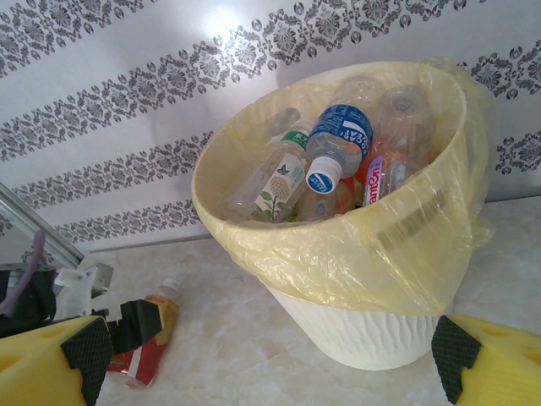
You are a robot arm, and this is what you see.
Width-wise, the bottle seen at (339, 145) comes in at 5.8cm.
Width-wise, the yellow bag comes in at 26.6cm.
The yellow bag lies at roughly 21.7cm from the camera.
In camera coordinates, the bottle seen at (339, 145) has a depth of 31.9cm.
